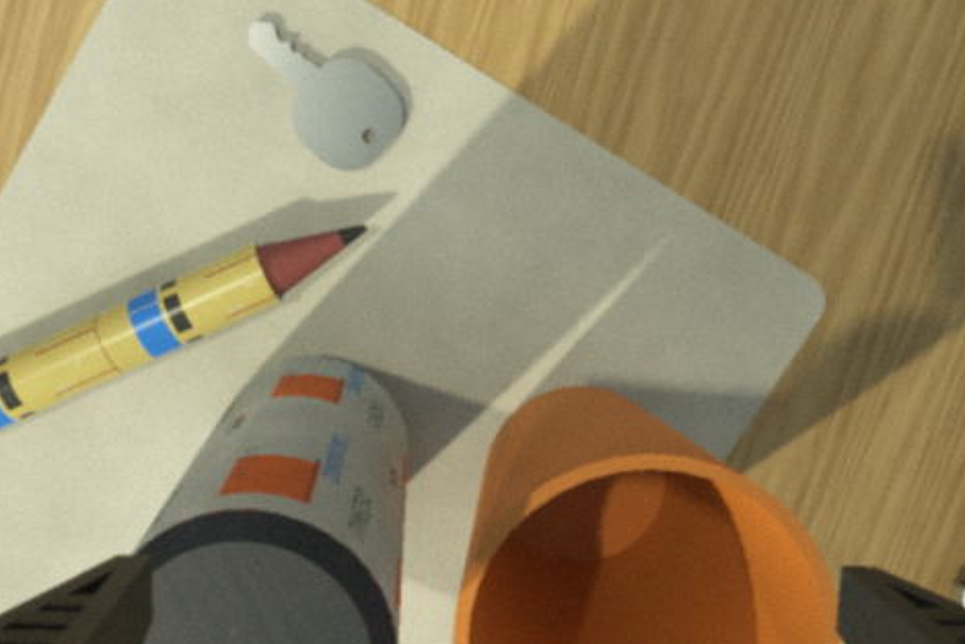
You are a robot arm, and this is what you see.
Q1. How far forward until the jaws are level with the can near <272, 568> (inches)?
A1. about 2.4 inches

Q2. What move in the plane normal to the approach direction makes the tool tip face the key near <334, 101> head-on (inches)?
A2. 1.2 inches to the left; 2.1 inches up

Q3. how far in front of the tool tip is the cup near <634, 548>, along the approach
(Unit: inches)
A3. about 7.3 inches

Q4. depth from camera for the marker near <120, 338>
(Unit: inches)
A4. about 12.3 inches

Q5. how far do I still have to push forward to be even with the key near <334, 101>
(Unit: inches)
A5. about 7.6 inches

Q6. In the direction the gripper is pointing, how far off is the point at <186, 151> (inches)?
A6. about 7.7 inches

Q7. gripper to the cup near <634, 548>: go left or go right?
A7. right

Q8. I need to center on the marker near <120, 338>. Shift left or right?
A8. left

